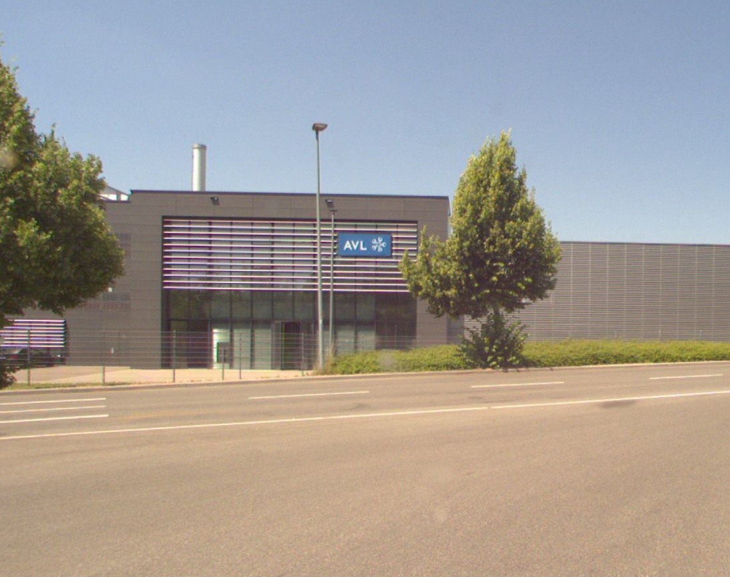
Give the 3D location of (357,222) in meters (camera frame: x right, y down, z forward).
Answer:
(-0.06, -4.27, 45.12)

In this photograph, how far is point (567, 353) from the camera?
27.7 metres

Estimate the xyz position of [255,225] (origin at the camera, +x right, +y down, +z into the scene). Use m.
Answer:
(-6.94, -4.06, 47.47)

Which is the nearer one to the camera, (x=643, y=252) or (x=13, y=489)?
(x=13, y=489)

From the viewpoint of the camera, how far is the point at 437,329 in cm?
4328

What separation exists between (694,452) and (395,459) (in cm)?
418

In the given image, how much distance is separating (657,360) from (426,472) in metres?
24.2

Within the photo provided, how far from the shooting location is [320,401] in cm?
1553

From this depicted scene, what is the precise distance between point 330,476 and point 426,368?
19.5m

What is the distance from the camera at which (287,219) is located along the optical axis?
45.5 meters

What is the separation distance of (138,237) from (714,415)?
4133 centimetres

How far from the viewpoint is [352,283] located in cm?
4466

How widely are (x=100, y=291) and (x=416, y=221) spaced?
2465 centimetres

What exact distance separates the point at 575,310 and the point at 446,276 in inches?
915

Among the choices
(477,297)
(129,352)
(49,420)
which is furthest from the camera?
(129,352)

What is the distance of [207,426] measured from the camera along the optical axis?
1229cm

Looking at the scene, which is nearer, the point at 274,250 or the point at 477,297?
the point at 477,297

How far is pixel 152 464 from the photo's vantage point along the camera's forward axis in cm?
874

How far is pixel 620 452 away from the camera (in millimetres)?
8202

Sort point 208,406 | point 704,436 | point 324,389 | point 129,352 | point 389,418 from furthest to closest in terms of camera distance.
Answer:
1. point 129,352
2. point 324,389
3. point 208,406
4. point 389,418
5. point 704,436

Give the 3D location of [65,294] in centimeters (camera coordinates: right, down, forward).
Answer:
(-896, 32, 2261)

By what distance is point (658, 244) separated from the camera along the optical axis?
42274 mm

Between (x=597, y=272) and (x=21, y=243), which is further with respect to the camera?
(x=597, y=272)
